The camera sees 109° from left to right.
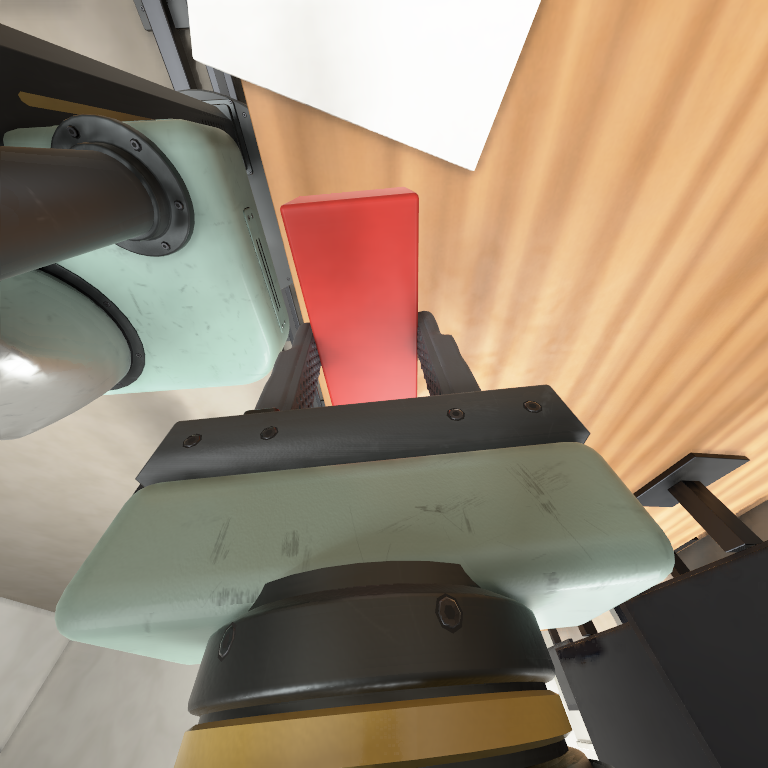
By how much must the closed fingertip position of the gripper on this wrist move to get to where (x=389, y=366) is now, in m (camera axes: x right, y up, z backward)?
(0.013, -0.021, 0.006)

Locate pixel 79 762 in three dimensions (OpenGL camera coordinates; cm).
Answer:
(-308.9, -384.0, -274.4)

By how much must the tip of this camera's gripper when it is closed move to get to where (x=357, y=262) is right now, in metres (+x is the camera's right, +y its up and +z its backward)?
(-0.002, 0.023, 0.042)

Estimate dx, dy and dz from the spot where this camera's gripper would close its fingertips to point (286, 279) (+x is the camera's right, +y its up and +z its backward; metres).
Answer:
(-0.268, 0.268, -0.612)

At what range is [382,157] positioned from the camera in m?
0.232

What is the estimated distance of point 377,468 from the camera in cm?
6.1

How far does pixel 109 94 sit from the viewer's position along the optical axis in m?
0.287

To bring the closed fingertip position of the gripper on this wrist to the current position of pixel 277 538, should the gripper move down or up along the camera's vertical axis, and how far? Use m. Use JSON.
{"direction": "down", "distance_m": 0.060}

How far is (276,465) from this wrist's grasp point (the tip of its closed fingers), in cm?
10.9

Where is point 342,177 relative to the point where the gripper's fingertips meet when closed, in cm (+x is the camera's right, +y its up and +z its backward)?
(-2.7, 15.1, -7.8)

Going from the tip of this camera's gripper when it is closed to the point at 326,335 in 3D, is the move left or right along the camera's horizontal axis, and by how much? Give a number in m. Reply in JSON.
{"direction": "left", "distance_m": 0.020}

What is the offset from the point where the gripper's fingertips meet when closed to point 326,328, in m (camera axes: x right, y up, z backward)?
(-0.019, -0.003, 0.023)

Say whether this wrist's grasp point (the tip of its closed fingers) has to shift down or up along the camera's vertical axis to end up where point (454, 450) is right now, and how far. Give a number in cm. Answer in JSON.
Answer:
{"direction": "down", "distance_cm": 4.7}

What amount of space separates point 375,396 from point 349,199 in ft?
0.335

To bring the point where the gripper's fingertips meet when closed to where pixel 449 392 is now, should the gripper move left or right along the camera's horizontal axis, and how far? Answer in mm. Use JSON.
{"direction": "right", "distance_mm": 34}

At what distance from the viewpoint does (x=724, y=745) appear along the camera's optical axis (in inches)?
19.76

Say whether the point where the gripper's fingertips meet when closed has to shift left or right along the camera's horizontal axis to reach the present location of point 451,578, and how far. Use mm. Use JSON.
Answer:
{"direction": "right", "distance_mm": 21}

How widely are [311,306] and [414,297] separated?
5.0 cm

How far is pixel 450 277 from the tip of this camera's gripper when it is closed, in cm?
18.4
